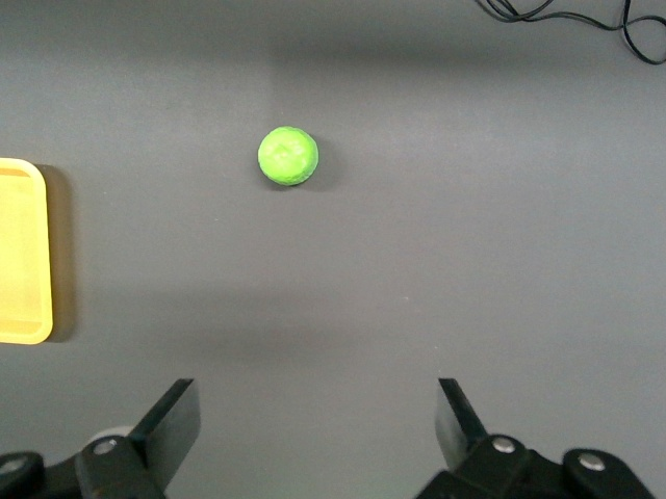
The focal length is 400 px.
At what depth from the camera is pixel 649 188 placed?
0.537 m

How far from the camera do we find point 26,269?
589 millimetres

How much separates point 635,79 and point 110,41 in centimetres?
68.9

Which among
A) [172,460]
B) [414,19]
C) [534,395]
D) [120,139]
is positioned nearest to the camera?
[172,460]

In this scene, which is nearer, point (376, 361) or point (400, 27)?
point (400, 27)

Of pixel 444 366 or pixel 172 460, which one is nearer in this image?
pixel 172 460

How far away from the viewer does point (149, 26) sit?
1.726 ft

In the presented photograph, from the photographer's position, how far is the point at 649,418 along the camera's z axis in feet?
1.946

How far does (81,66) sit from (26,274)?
0.312 meters

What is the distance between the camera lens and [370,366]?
59.6 centimetres

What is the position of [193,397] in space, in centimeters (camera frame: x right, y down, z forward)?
(-5.2, 5.3, 14.5)

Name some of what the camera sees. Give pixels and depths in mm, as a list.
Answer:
- apple (288, 155): 478 mm

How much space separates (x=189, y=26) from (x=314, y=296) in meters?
0.400

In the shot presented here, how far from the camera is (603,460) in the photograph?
0.308 ft

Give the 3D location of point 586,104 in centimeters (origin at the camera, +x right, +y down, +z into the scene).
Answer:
(32.8, -19.2, 52.2)

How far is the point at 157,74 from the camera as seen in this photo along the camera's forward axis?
0.536m

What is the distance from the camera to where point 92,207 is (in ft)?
1.872

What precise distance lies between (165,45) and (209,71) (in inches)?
2.62
